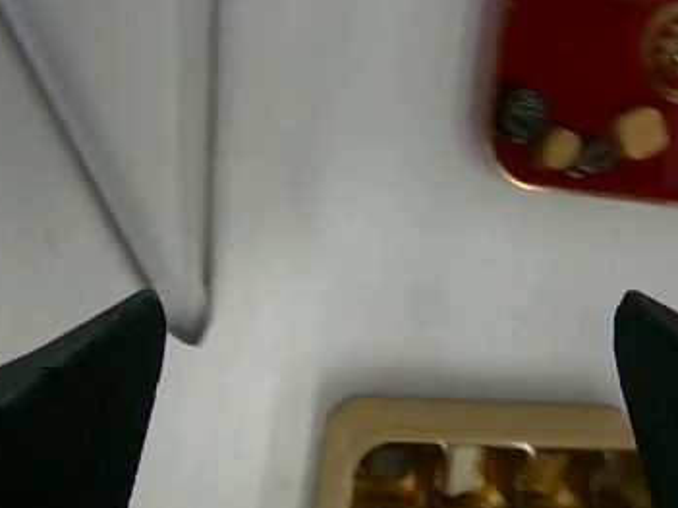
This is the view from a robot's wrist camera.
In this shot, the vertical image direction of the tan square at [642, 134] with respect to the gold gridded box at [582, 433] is up.
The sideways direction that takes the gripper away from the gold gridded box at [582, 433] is left.
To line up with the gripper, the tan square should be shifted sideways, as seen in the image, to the left.
